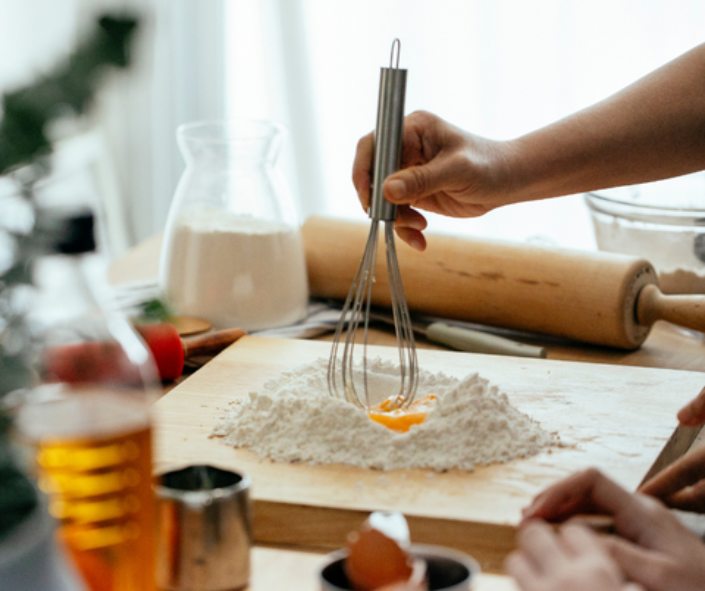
[request] Work out how far the glass jar of flour at <234, 230> is from the camera's viewpoint. Measure in meters. Return JSON.
[reply] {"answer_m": 1.039}
[request] How long is the mound of flour at <369, 441>, measured along its longest visible side (meters)? Return JSON.
[reply] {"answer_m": 0.209}
[request] Before I go further, how long is the glass jar of flour at <234, 230> (meters)? Return JSON.
[reply] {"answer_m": 0.175}
